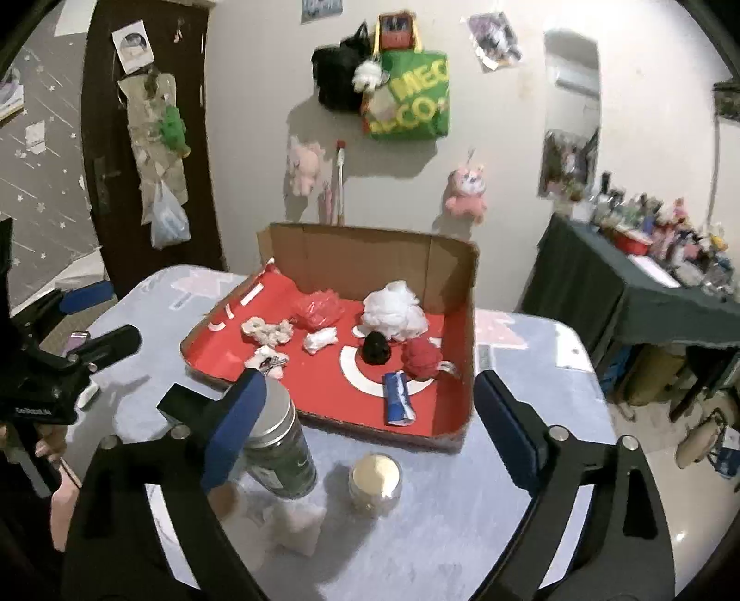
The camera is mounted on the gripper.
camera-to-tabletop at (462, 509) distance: 20.7 centimetres
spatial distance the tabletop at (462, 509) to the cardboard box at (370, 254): 38.0 centimetres
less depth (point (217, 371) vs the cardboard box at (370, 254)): point (217, 371)
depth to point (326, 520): 20.2 centimetres
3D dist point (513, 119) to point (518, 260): 66.9 centimetres
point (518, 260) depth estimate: 124.5 centimetres
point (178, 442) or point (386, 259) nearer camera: point (178, 442)
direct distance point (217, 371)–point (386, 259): 30.8 centimetres
